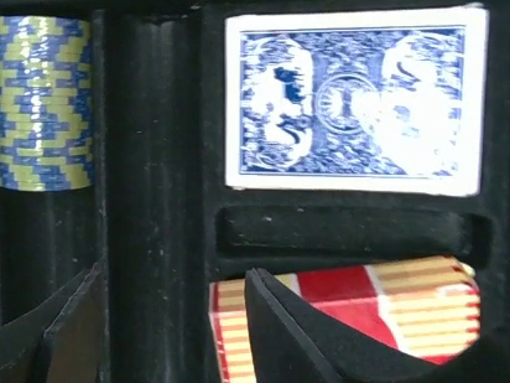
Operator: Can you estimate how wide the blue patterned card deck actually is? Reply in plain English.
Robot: The real-world width of the blue patterned card deck is close to 0.089 m.
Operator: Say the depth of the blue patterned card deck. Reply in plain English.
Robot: The photo places the blue patterned card deck at a depth of 0.196 m.
